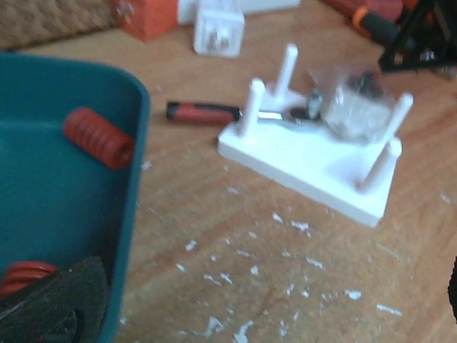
* **the red-handled ratchet located at 204,113 left or right of hand:** left
* **the plate located at 296,154 left or right of hand:** right
* **the teal tray located at 56,199 left or right of hand:** left
* **TCP approach offset of the teal tray located at 56,199 (m):** 0.144
* **approach-axis distance from the fingertips to the red-handled ratchet located at 204,113 (m):** 0.238
* **TCP to the plate located at 296,154 along tool axis (m):** 0.226
